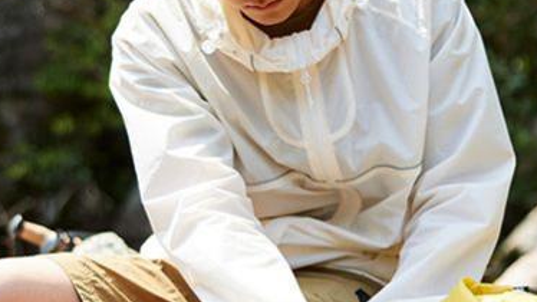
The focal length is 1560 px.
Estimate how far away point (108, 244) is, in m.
4.38
